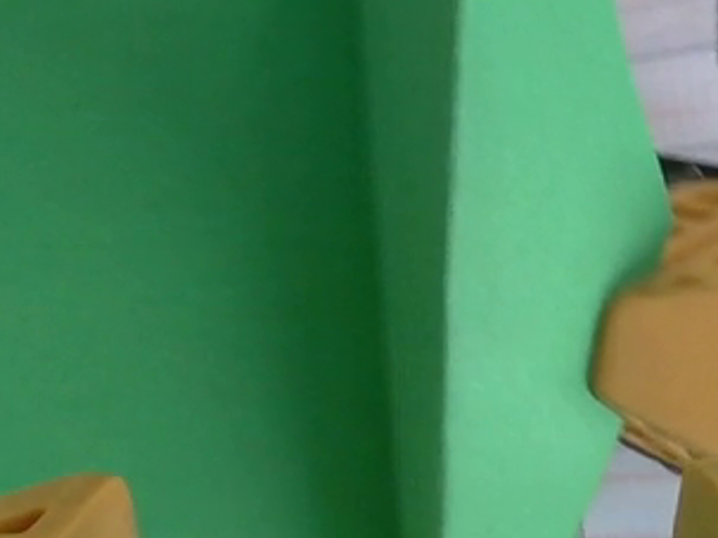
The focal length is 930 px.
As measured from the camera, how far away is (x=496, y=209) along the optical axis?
11.2cm

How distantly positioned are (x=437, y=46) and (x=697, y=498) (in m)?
0.055

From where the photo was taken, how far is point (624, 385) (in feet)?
0.437

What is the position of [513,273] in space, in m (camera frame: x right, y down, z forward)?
(0.020, 0.000, 0.117)

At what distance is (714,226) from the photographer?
6.23 inches

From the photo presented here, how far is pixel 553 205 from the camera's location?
11.8 cm

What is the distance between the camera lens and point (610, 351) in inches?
5.22

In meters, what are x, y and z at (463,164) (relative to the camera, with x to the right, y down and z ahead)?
(0.012, -0.012, 0.106)

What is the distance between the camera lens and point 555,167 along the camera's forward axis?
116 millimetres

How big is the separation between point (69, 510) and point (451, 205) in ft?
0.170

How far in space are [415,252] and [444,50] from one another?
0.027m

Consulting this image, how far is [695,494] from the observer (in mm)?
90

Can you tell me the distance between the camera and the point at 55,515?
84 millimetres

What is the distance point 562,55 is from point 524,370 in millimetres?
42

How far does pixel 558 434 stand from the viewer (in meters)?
0.132

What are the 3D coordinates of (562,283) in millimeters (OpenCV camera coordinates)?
(27, 2, 124)

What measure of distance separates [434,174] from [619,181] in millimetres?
32

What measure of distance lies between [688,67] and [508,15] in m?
0.598
